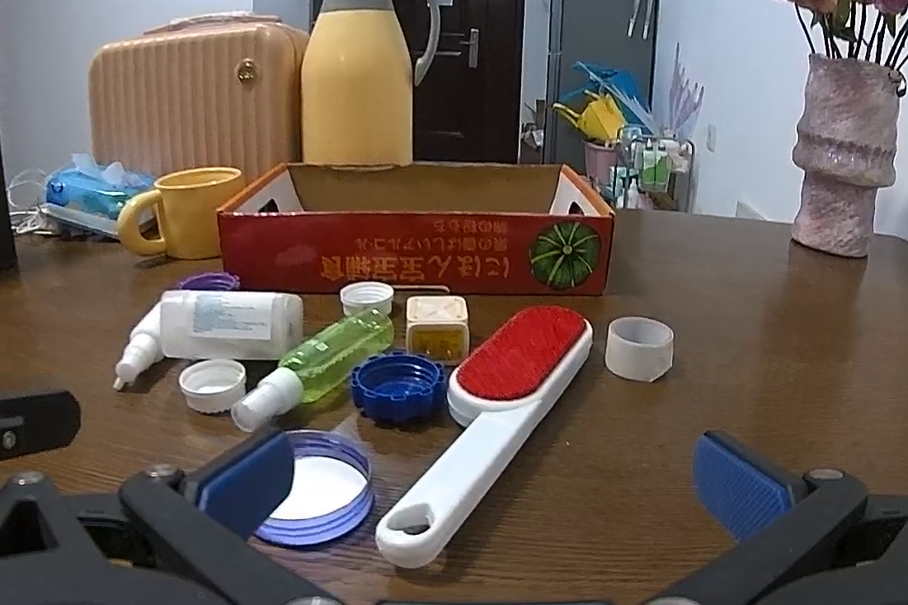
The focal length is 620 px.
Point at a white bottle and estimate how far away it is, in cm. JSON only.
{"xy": [230, 325], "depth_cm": 34.7}
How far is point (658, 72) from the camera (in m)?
2.90
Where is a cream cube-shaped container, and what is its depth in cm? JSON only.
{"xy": [438, 325], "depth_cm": 38.9}
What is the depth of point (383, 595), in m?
0.22
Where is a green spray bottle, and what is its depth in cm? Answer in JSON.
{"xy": [322, 358], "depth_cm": 35.2}
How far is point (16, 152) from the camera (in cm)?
290.9
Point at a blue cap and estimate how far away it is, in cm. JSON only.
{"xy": [397, 390], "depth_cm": 35.8}
